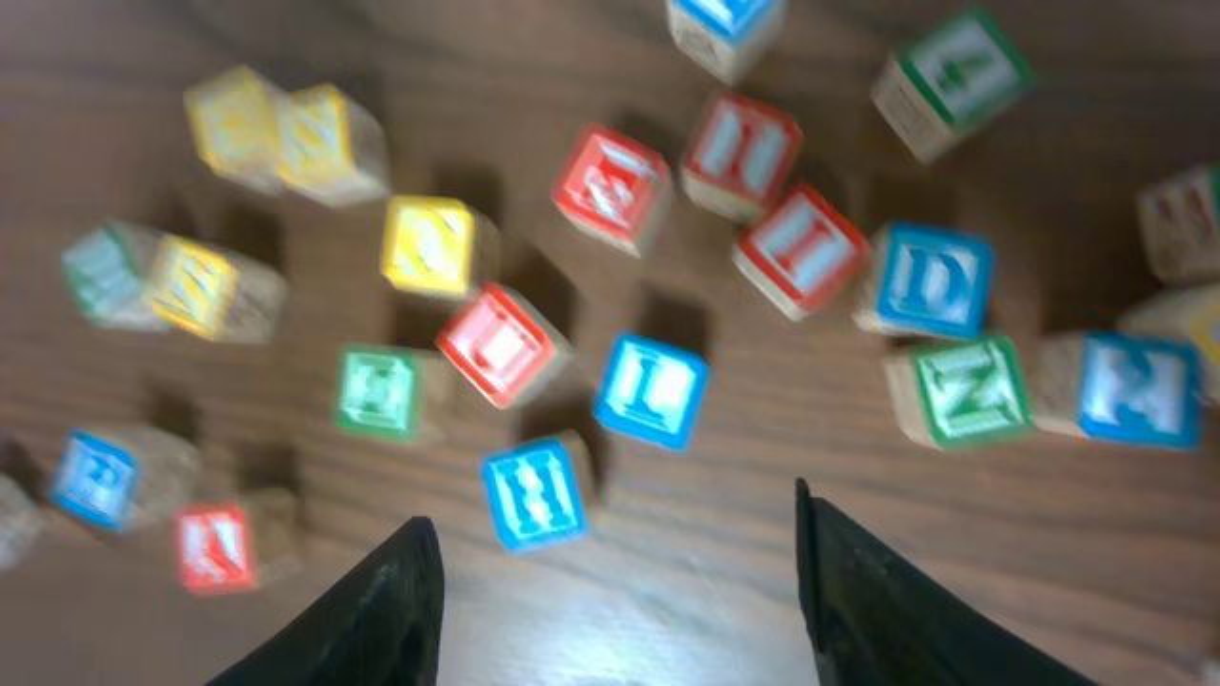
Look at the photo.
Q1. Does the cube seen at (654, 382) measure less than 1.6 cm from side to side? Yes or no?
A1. no

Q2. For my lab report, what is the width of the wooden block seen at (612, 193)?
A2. 3.9 cm

